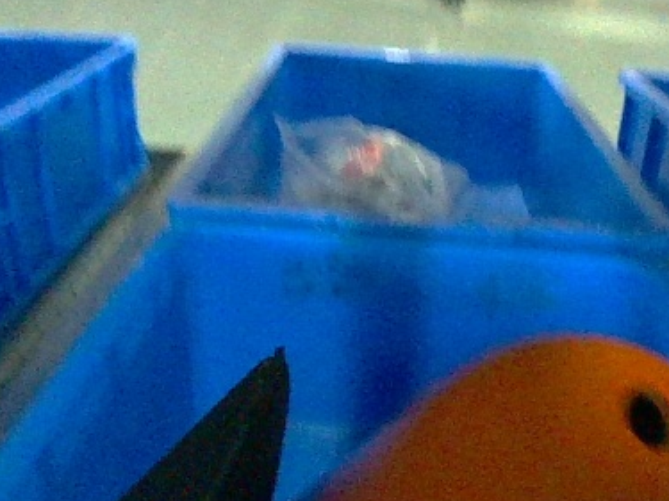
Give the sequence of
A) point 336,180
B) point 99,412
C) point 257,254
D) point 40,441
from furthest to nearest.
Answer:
point 336,180, point 257,254, point 99,412, point 40,441

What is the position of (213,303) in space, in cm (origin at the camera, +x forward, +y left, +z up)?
(46.9, 7.7, -3.4)

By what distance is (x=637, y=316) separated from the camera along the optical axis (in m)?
0.439

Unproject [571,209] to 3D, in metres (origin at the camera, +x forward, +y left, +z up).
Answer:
(0.675, -0.229, 0.039)

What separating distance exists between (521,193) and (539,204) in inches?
3.08

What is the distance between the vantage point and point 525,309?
451 millimetres

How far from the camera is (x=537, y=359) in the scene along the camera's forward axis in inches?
2.87

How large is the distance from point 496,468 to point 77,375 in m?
0.294

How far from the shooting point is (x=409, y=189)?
27.43 inches

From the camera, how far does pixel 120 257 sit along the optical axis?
0.697 meters

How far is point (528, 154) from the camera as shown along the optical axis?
856mm

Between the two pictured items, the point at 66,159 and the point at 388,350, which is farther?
the point at 66,159

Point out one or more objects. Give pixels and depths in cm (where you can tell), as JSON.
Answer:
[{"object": "clear plastic bag", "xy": [363, 168]}, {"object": "orange cap", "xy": [561, 492], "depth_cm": 6.4}]

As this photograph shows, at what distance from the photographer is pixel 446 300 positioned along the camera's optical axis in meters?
0.454

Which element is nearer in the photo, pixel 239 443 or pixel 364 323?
pixel 239 443

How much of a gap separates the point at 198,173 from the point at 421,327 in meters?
0.193

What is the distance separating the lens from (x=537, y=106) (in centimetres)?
84.4
